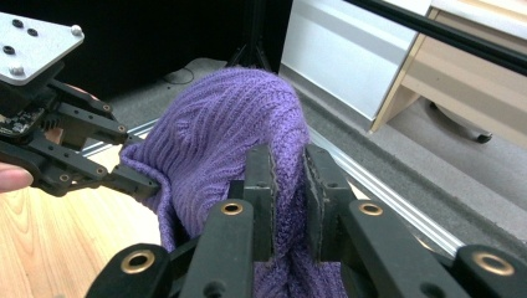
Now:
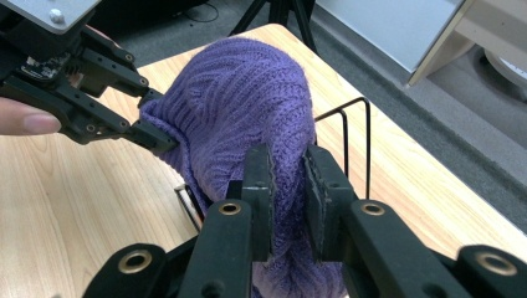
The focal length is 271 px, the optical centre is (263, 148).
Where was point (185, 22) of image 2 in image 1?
[163, 86]
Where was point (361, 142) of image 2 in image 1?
hidden
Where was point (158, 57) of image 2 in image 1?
[137, 119]
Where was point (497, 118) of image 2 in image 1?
[452, 156]
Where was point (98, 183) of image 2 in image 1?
[78, 258]
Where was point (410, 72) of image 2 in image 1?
[371, 120]
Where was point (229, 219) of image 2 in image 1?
on the gripper
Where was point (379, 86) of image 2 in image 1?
[345, 134]
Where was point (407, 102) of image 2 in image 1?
[371, 147]
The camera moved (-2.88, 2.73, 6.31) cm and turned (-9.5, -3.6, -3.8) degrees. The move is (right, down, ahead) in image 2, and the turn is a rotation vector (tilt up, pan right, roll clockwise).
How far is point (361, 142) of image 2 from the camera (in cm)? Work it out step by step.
Match in image 1: hidden, so can't triangulate
Estimated depth ≈ 41.5 cm
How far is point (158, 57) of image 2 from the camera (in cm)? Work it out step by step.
Match in image 1: (137, 119)
Lens distortion: small
Corrected for the turn = (137, 119) rotated by (9.5, 3.6, 3.8) degrees = (157, 66)
Parallax in y = 66 - 57 = 9 px, too small to triangulate
Estimated depth ≈ 137.0 cm
